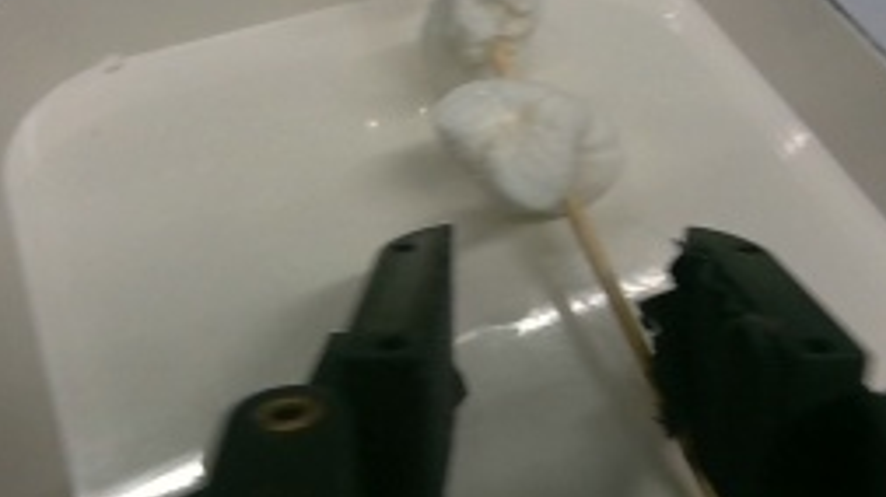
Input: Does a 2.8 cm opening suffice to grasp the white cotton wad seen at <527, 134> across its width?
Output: yes
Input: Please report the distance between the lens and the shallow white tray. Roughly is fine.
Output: 13 cm
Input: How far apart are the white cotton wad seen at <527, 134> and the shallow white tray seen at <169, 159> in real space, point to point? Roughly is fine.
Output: 6 cm
